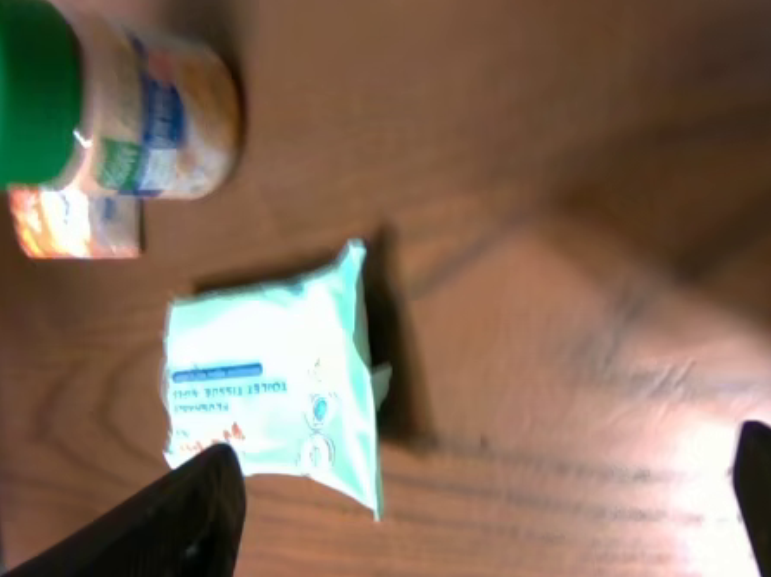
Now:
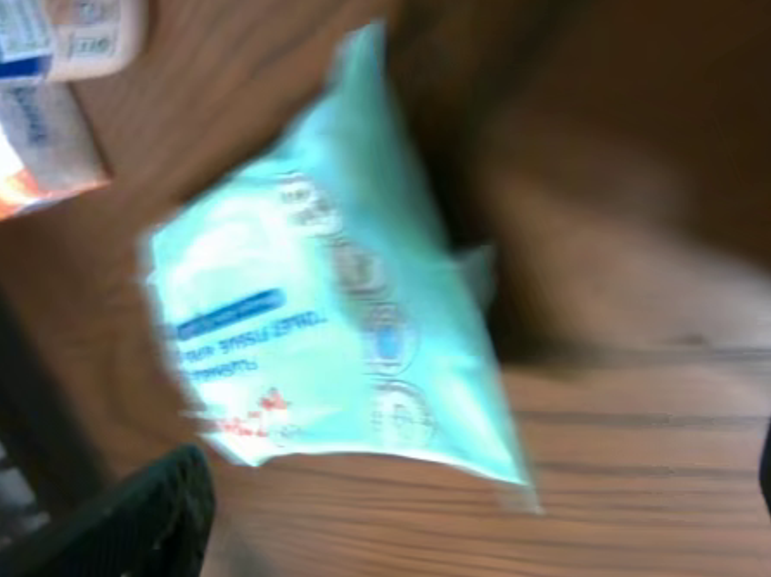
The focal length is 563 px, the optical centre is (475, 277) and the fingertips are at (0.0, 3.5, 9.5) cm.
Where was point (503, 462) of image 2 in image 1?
[369, 495]
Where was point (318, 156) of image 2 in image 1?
[315, 300]
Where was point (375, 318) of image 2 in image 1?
[317, 395]
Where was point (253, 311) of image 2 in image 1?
[238, 374]
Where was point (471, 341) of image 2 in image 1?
[367, 419]
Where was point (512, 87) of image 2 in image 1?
[424, 294]
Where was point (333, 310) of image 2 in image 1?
[294, 385]
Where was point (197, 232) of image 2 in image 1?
[217, 316]
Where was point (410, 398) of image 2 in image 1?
[325, 445]
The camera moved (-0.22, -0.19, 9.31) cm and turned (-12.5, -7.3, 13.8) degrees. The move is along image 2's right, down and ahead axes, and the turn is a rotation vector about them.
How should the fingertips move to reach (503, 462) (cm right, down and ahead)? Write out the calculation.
Same point in image 1: (369, 495)
Lens distortion: small
Without the rotation = (369, 495) rotated by (12.5, 7.3, -13.8) degrees = (482, 371)
Disparity in y = 371 - 462 = -91 px
Pixels from centre = 371 - 277 = 94 px
Depth = (focal length * move down - pixels from centre * move ahead) / disparity = (563 * (-0.19) - 94 * 9.31) / (-91) = (-106.97 - 875.14) / (-91) = -982.11 / (-91) = 10.8 cm
Right of the camera = (x - centre x) * depth / focal length = (503 - 475) * 10.8 / 563 = 0.5 cm
Down from the camera = (y - centre y) * depth / focal length = (462 - 277) * 10.8 / 563 = 3.5 cm
From the fingertips = (right, down, depth) - fingertips = (0.5, 3.5, 10.8) - (0.0, 3.5, 9.5) = (0.5, 0.0, 1.3) cm
Between the fingers? maybe
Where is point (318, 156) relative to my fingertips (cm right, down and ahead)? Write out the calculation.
Same point in image 1: (315, 300)
Lens distortion: small
Without the rotation = (315, 300) rotated by (12.5, 7.3, -13.8) degrees = (384, 207)
Disparity in x = 384 - 318 = 66 px
Pixels from centre = 384 - 475 = -91 px
Depth = (focal length * move right - pixels from centre * move ahead) / disparity = (563 * (-0.22) - (-91) * 9.31) / 66 = (-123.86 - (-847.21)) / 66 = 723.35 / 66 = 11.0 cm
Right of the camera = (x - centre x) * depth / focal length = (318 - 475) * 11.0 / 563 = -3.1 cm
Down from the camera = (y - centre y) * depth / focal length = (156 - 277) * 11.0 / 563 = -2.4 cm
From the fingertips = (right, down, depth) - fingertips = (-3.1, -2.4, 11.0) - (0.0, 3.5, 9.5) = (-3.1, -5.9, 1.5) cm
Between the fingers? no
